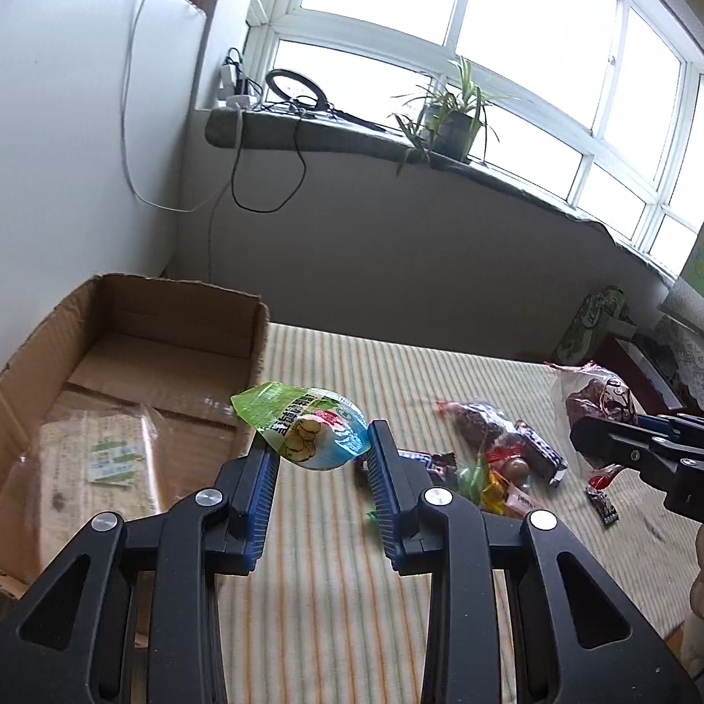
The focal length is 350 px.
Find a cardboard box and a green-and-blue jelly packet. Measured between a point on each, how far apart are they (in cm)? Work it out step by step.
Cardboard box: at (175, 347), depth ≈ 30.2 cm
Green-and-blue jelly packet: at (315, 428), depth ≈ 10.7 cm
Offset across the image ≈ 13.4 cm
Depth offset = 30.2 - 10.7 = 19.5 cm
Total distance = √(offset across the image² + depth offset²) = √(13.4² + 19.5²) = 23.7 cm
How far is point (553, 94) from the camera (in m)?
1.078
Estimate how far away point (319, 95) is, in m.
1.000
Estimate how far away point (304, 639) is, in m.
0.143
